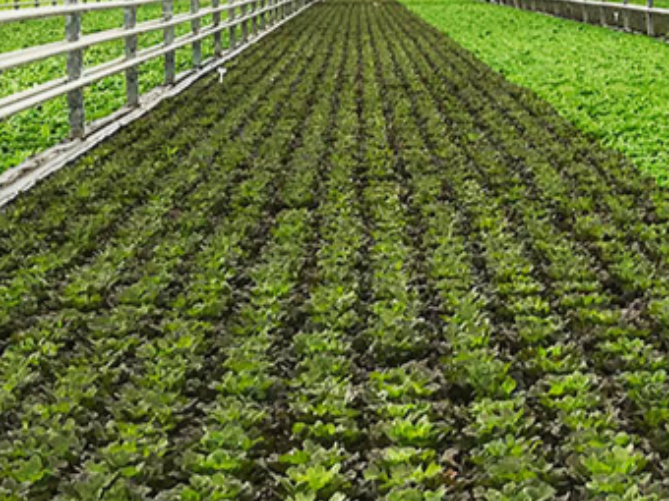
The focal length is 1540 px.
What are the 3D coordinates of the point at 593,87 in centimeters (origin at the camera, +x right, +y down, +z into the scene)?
(246, -156, 1460)

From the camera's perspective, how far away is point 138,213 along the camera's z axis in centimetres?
808

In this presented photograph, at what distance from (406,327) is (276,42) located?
21807 millimetres

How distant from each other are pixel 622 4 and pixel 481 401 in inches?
903

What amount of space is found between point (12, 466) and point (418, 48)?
64.1 ft

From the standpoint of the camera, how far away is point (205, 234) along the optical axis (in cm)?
747

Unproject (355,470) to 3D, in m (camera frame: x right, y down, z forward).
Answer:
(0.06, 0.55, 4.02)

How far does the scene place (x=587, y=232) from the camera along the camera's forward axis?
7.05 metres

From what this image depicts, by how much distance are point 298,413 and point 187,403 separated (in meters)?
0.34

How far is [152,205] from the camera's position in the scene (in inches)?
327

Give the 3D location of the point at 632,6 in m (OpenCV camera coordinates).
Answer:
(5.15, -4.25, 26.38)

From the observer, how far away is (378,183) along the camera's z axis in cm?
898

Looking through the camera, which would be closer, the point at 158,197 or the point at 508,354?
the point at 508,354

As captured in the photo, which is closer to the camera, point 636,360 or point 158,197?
point 636,360

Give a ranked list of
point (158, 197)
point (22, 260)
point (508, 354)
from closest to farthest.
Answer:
1. point (508, 354)
2. point (22, 260)
3. point (158, 197)

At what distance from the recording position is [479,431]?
4.23 m

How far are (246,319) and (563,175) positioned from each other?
3.64 meters

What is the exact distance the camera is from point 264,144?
11.1 m

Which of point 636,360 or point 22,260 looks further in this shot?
point 22,260

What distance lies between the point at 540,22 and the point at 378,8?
16848 millimetres

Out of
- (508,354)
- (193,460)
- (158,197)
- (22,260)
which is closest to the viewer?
(193,460)

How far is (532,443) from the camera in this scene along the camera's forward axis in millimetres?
4093

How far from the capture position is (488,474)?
12.7ft
